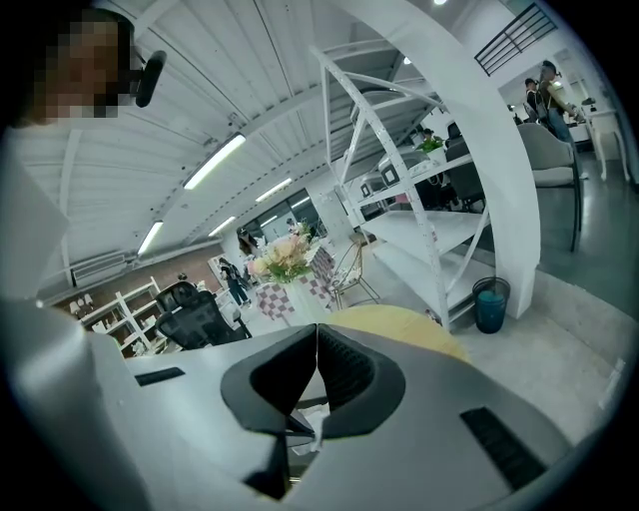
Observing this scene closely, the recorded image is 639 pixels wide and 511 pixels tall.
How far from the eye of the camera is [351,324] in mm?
449

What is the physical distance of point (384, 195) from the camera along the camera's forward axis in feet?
3.11

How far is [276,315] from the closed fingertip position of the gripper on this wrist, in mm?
1587

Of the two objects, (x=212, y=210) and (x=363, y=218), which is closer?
(x=212, y=210)

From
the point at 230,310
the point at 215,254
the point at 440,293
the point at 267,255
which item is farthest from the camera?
the point at 215,254

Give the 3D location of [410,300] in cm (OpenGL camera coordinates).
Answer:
(96.0, -52.4, -139.6)

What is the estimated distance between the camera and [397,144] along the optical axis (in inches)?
51.50

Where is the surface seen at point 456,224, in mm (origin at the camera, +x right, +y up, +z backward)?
(994, 195, -857)

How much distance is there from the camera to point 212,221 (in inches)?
159.05

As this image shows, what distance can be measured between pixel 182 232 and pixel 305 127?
14.873ft

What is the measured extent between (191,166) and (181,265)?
3.35 meters

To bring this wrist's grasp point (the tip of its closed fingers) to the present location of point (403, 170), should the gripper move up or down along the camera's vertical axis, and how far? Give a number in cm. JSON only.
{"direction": "up", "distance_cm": 43.4}

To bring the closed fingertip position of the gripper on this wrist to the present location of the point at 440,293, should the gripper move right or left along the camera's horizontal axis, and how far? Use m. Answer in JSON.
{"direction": "right", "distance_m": 0.728}

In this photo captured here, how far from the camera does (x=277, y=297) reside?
1399 millimetres

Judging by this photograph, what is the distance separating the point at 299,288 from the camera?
0.43m

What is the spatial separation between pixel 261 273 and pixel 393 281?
1905 millimetres

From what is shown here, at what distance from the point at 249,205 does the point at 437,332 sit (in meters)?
5.00

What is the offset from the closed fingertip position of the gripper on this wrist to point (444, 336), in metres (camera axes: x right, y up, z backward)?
(0.279, -0.133, -0.137)

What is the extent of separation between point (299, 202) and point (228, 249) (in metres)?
2.79

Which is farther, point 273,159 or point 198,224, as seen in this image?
point 198,224

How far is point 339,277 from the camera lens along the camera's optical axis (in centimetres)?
150.5

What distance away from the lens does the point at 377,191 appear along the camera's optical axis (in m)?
1.50

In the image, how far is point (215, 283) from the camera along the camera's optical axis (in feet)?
14.75

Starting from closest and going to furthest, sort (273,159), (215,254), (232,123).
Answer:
(232,123)
(273,159)
(215,254)

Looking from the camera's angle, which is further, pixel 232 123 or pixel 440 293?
pixel 232 123

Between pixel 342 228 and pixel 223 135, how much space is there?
4327 millimetres

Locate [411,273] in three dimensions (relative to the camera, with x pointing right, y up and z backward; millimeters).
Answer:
(992, -247, -1457)
